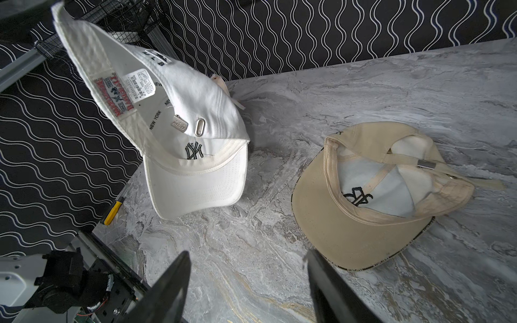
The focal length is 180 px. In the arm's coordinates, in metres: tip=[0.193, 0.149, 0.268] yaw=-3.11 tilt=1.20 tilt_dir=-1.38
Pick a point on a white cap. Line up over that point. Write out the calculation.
White cap: pixel (176, 116)
Going straight down, the gripper lands at: (315, 301)
Offset right in the picture ≈ -0.124 m
Offset up in the picture ≈ 0.191 m
Picture right, in the arm's axes = (cos(yaw), sin(yaw)) = (cos(-3.11), sin(-3.11)) = (-1.000, -0.032)
Picture up, in the arm's axes = (-sin(yaw), cos(yaw)) = (0.032, -1.000)
Move = offset right × picture right + offset up × picture up = -0.124 × (-1.000, -0.032) + 0.191 × (0.032, -1.000) = (0.130, -0.187) m
Goal = tip + move = (0.193, 0.149) + (0.130, -0.187) = (0.323, -0.038) m
Distance to move = √(0.130² + (-0.187)²) = 0.228 m
Already lined up (within 0.02 m)? 0.228 ≥ 0.02, so no
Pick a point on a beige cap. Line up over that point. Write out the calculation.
Beige cap: pixel (374, 189)
Going straight down, the gripper lands at: (315, 301)
Offset right in the picture ≈ 0.140 m
Offset up in the picture ≈ 0.155 m
Picture right, in the arm's axes = (cos(yaw), sin(yaw)) = (cos(-3.11), sin(-3.11)) = (-1.000, -0.032)
Picture up, in the arm's axes = (-sin(yaw), cos(yaw)) = (0.032, -1.000)
Move = offset right × picture right + offset up × picture up = 0.140 × (-1.000, -0.032) + 0.155 × (0.032, -1.000) = (-0.135, -0.159) m
Goal = tip + move = (0.193, 0.149) + (-0.135, -0.159) = (0.058, -0.010) m
Distance to move = √((-0.135)² + (-0.159)²) = 0.209 m
Already lined up (within 0.02 m)? 0.209 ≥ 0.02, so no
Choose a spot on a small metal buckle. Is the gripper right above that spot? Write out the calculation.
Small metal buckle: pixel (422, 164)
Going straight down, the gripper lands at: (315, 301)
Offset right in the picture ≈ 0.209 m
Offset up in the picture ≈ 0.160 m
Picture right, in the arm's axes = (cos(yaw), sin(yaw)) = (cos(-3.11), sin(-3.11)) = (-1.000, -0.032)
Picture up, in the arm's axes = (-sin(yaw), cos(yaw)) = (0.032, -1.000)
Move = offset right × picture right + offset up × picture up = 0.209 × (-1.000, -0.032) + 0.160 × (0.032, -1.000) = (-0.204, -0.167) m
Goal = tip + move = (0.193, 0.149) + (-0.204, -0.167) = (-0.011, -0.018) m
Distance to move = √((-0.204)² + (-0.167)²) = 0.264 m
Lined up (within 0.02 m)? 0.264 ≥ 0.02, so no
